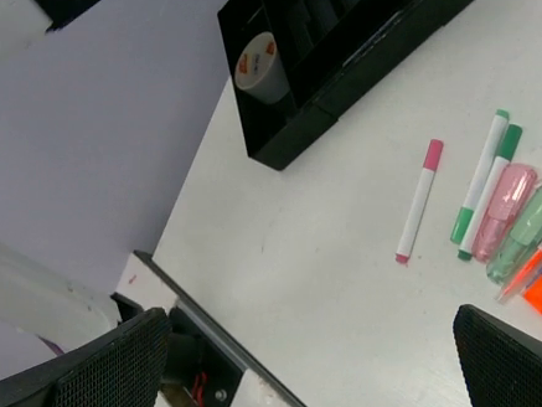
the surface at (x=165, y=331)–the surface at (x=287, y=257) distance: 43.5 cm
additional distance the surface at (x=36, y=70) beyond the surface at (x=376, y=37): 21.6 cm
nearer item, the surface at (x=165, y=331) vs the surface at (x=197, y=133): the surface at (x=165, y=331)
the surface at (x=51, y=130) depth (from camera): 75.1 cm
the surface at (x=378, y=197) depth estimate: 50.0 cm
